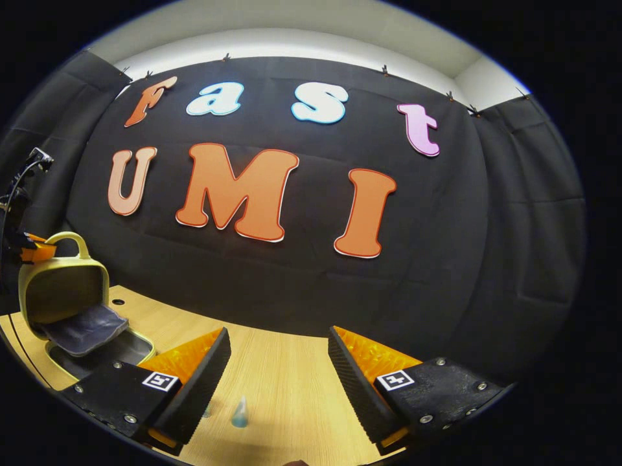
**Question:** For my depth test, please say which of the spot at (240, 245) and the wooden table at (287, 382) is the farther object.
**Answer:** spot at (240, 245)

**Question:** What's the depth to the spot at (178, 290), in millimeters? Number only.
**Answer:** 607

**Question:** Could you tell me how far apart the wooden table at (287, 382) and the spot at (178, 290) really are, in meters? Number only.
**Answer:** 0.512

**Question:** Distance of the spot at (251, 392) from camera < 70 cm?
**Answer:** yes

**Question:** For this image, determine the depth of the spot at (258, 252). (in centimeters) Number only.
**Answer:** 60.7

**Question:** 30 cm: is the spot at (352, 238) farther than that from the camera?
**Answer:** yes

